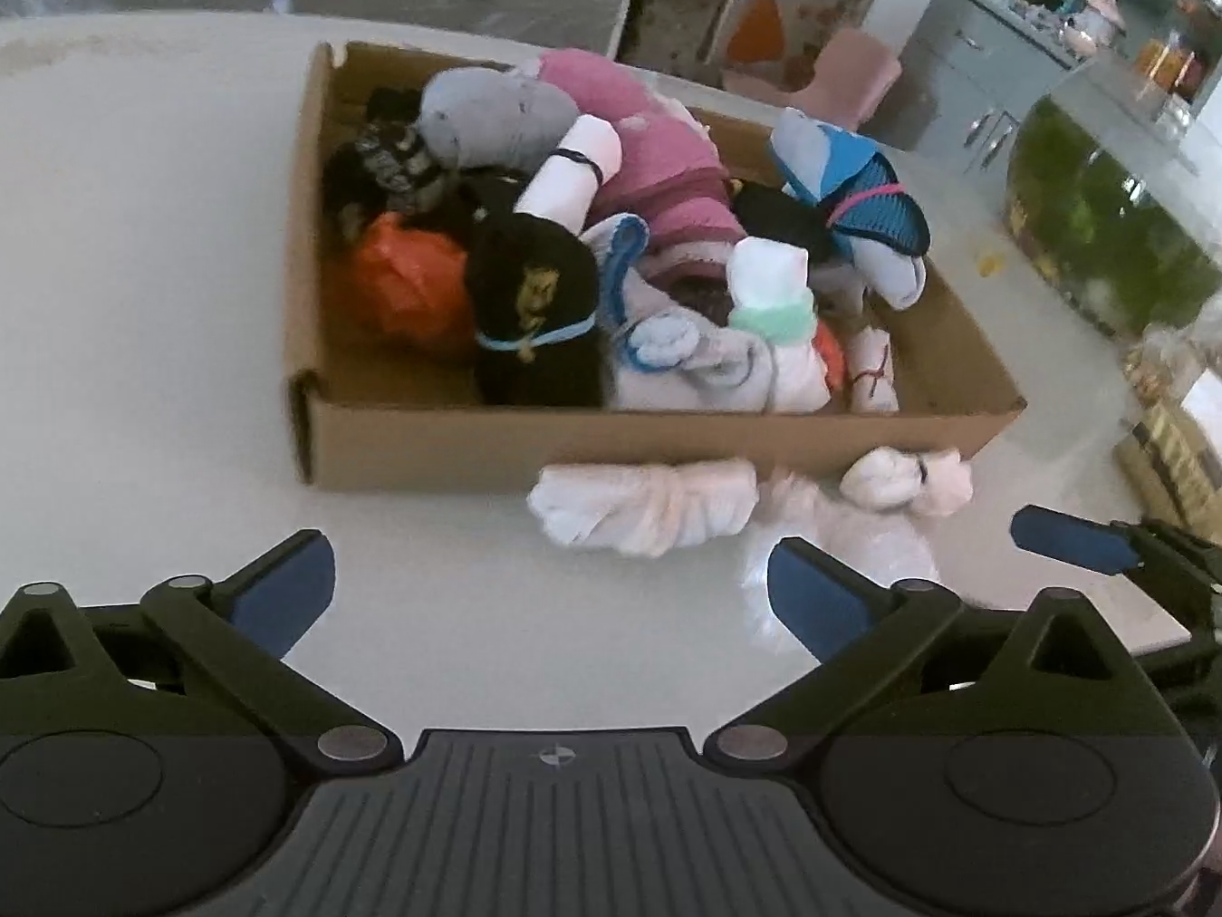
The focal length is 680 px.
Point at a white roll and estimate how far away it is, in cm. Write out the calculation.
Pixel: (560, 190)
Edge pixels: (548, 159), (597, 188)
Size in pixels = √((597 − 548)² + (188 − 159)²) = 57 px
True size ≈ 2.2 cm
Depth = focal length × true size / size in pixels = 680 × 2.2 / 57 = 26.2 cm
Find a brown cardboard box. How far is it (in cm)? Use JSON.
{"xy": [379, 415], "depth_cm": 16.9}
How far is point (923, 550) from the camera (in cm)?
21.1
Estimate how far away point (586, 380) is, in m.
0.22
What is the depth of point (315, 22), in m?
0.42
